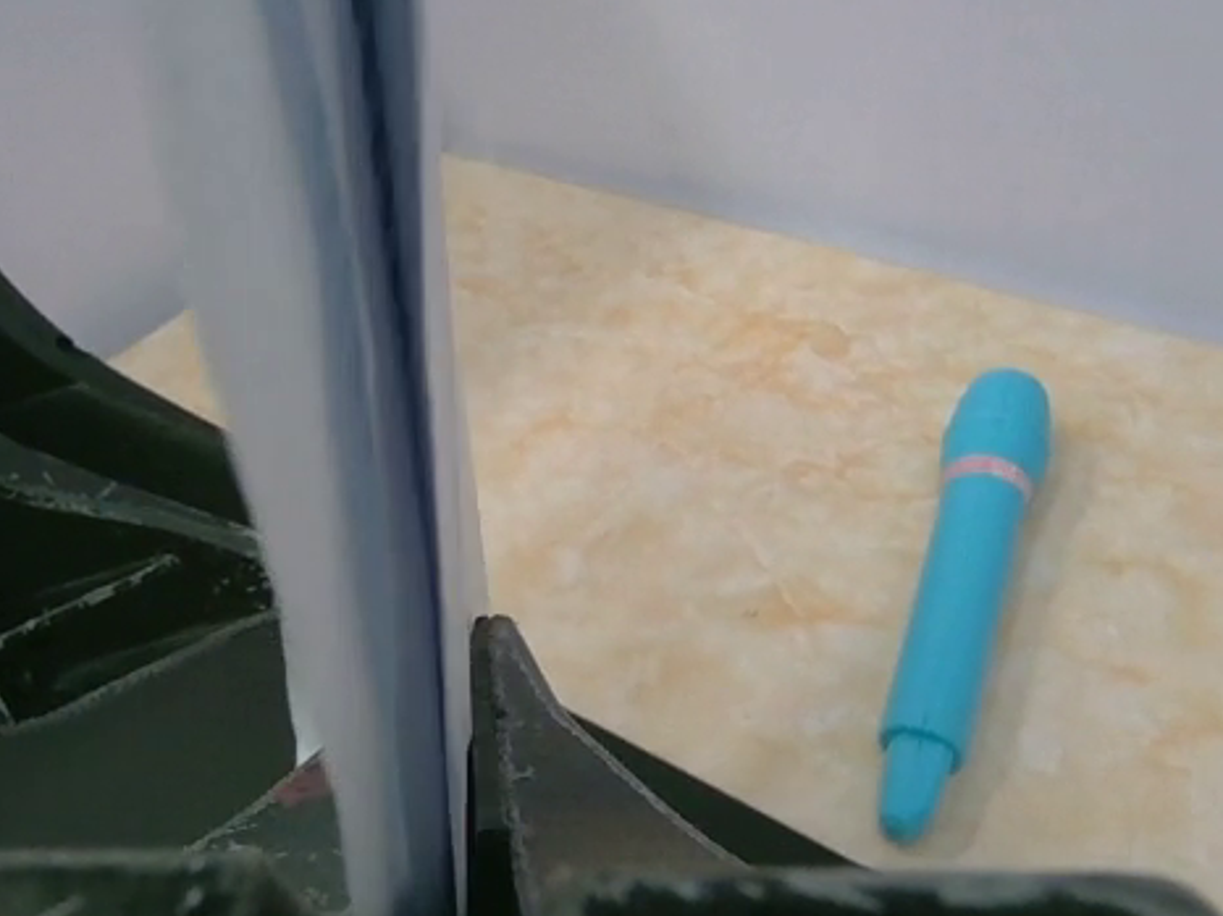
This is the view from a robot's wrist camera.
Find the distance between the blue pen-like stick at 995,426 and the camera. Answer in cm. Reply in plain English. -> The camera is separated from the blue pen-like stick at 995,426 by 50.1 cm.
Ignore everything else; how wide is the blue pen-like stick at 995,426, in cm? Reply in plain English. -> The real-world width of the blue pen-like stick at 995,426 is close to 3.1 cm.
